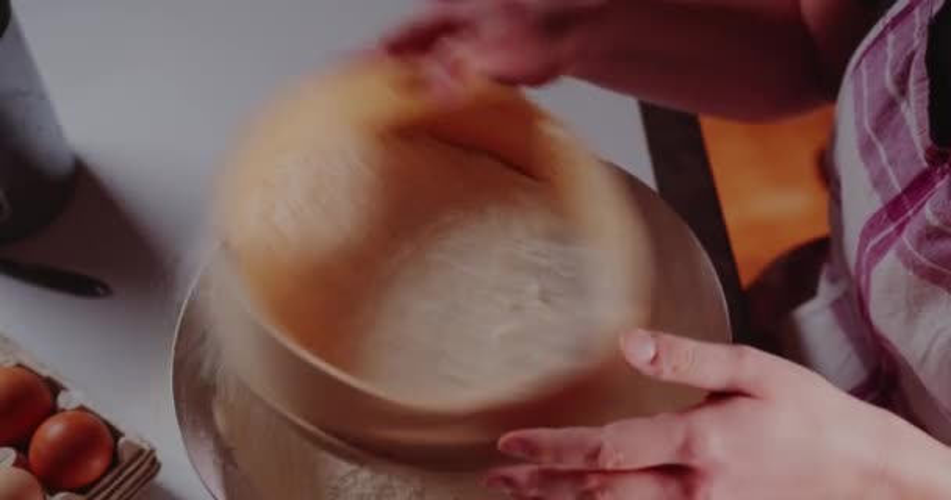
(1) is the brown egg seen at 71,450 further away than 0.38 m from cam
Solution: Yes
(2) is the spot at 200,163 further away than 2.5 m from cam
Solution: No
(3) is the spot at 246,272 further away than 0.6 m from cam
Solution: Yes
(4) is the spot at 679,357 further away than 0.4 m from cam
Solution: Yes
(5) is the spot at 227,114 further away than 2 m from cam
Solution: No
